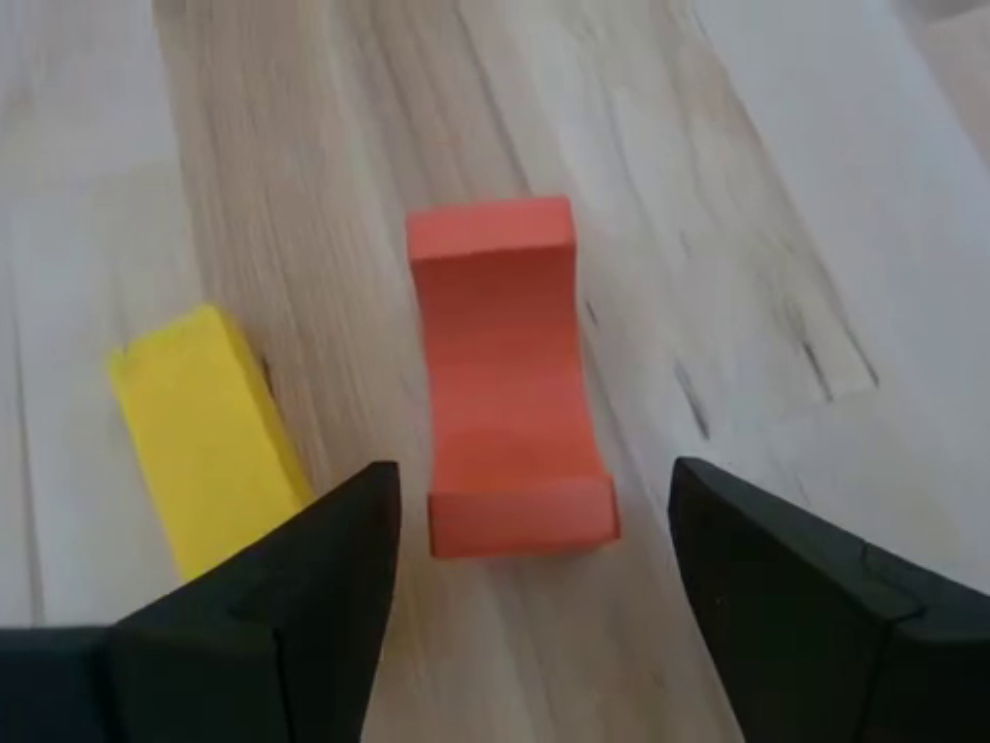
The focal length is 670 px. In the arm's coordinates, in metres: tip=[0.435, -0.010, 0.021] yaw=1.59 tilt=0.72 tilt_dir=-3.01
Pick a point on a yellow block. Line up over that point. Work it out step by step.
Yellow block: pixel (209, 432)
Spot straight below the gripper: (538, 494)
Error right in the image ≈ -0.061 m
Error up in the image ≈ 0.012 m
Image right, in the arm's axes = (cos(yaw), sin(yaw)) = (cos(1.59), sin(1.59)) = (-0.019, 1.000)
Image up, in the arm's axes = (-sin(yaw), cos(yaw)) = (-1.000, -0.019)
Move = error right × image right + error up × image up = -0.061 × (-0.019, 1.000) + 0.012 × (-1.000, -0.019) = (-0.011, -0.061) m
New position = tip + move = (0.435, -0.010) + (-0.011, -0.061) = (0.424, -0.071) m
Length of the move = √((-0.011)² + (-0.061)²) = 0.062 m
Lined up already (within 0.02 m)? 0.062 ≥ 0.02, so no
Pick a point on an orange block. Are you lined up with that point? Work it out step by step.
Orange block: pixel (504, 372)
Spot straight below the gripper: (538, 494)
Error right in the image ≈ -0.005 m
Error up in the image ≈ 0.026 m
Image right, in the arm's axes = (cos(yaw), sin(yaw)) = (cos(1.59), sin(1.59)) = (-0.019, 1.000)
Image up, in the arm's axes = (-sin(yaw), cos(yaw)) = (-1.000, -0.019)
Move = error right × image right + error up × image up = -0.005 × (-0.019, 1.000) + 0.026 × (-1.000, -0.019) = (-0.026, -0.005) m
New position = tip + move = (0.435, -0.010) + (-0.026, -0.005) = (0.409, -0.015) m
Length of the move = √((-0.026)² + (-0.005)²) = 0.026 m
Lined up (within 0.02 m)? 0.026 ≥ 0.02, so no
